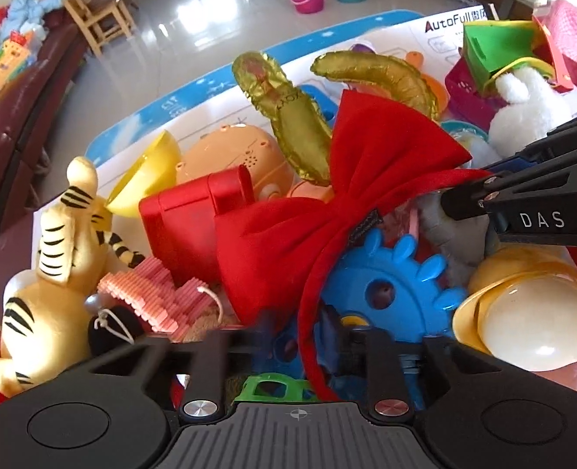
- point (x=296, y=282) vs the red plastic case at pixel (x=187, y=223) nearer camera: point (x=296, y=282)
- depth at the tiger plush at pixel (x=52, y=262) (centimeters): 19.0
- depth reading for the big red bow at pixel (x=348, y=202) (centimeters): 15.9
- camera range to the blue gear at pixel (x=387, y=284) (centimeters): 15.4
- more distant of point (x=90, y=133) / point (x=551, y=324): point (x=90, y=133)
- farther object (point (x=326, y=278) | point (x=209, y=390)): point (x=326, y=278)
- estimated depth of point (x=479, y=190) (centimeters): 13.4
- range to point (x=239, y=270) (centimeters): 16.1
